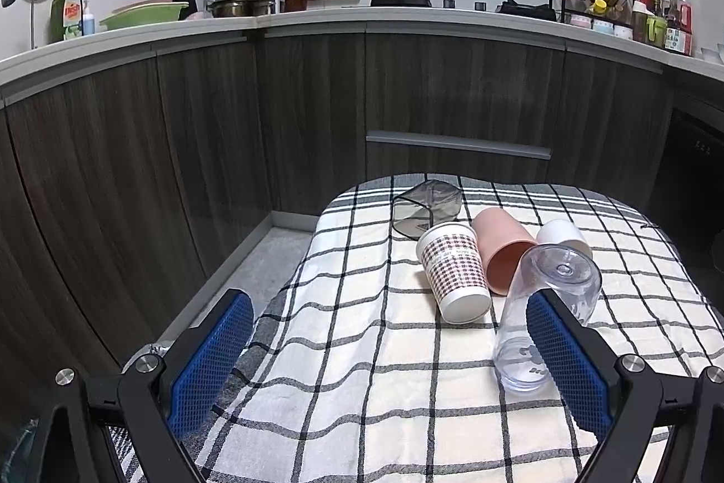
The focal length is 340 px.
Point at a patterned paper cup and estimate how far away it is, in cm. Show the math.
Pixel: (447, 249)
Edge pixels: (430, 282), (480, 262)
Size in the image = sqrt((480 - 430)^2 + (282 - 262)^2) = 54 px
Physical size ≈ 5.6 cm
Depth = focal length * physical size / size in the image = 340 * 5.6 / 54 = 35.3 cm
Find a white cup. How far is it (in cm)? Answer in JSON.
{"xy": [558, 231], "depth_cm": 37.9}
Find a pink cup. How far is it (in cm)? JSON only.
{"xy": [503, 241], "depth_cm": 35.2}
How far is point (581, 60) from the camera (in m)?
0.835
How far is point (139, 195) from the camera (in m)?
0.629
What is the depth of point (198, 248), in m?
0.870
